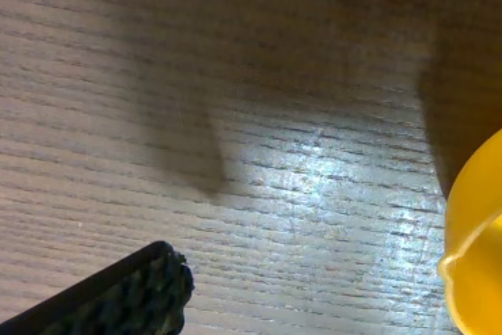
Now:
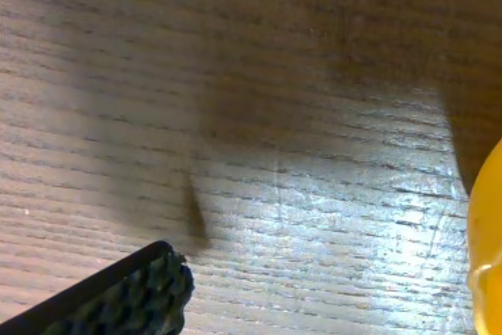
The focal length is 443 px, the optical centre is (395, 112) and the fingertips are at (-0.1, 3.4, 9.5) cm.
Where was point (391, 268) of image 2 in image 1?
[387, 272]
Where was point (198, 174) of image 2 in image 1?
[225, 192]
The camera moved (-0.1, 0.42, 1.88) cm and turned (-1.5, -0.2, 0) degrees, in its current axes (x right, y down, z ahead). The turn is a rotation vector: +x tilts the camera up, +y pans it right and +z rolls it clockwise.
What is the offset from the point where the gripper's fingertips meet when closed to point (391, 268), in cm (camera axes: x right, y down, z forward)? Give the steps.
Match in image 1: (387, 272)
Lens distortion: small
Corrected for the turn = (387, 272) rotated by (1.5, 0.2, 0) degrees = (389, 259)
Parallax in y = 259 − 268 = -9 px, too small to triangulate
Estimated depth ≈ 10.6 cm
Right of the camera = (x − centre x) × depth / focal length = (391 − 395) × 10.6 / 443 = -0.1 cm
Down from the camera = (y − centre y) × depth / focal length = (268 − 112) × 10.6 / 443 = 3.7 cm
Offset = (right, down, depth) − fingertips = (-0.1, 3.7, 10.6) − (-0.1, 3.4, 9.5) = (0.0, 0.3, 1.1) cm
Would the fingertips close on that exact spot? maybe
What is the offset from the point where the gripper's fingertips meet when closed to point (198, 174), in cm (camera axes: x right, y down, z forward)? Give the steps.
Match in image 1: (225, 192)
Lens distortion: small
Corrected for the turn = (225, 192) rotated by (1.5, 0.2, 0) degrees = (228, 180)
Parallax in x = 228 − 198 = 30 px
Pixels from centre = 228 − 395 = -167 px
Depth = (focal length × move right − pixels from centre × move ahead) / parallax = (443 × (-0.1) − (-167) × 1.88) / 30 = (-44.3 − (-313.96)) / 30 = 269.66 / 30 = 9.0 cm
Right of the camera = (x − centre x) × depth / focal length = (198 − 395) × 9.0 / 443 = -4.0 cm
Down from the camera = (y − centre y) × depth / focal length = (174 − 112) × 9.0 / 443 = 1.3 cm
Offset = (right, down, depth) − fingertips = (-4.0, 1.3, 9.0) − (-0.1, 3.4, 9.5) = (-3.9, -2.1, -0.5) cm
Would the fingertips close on that exact spot? no
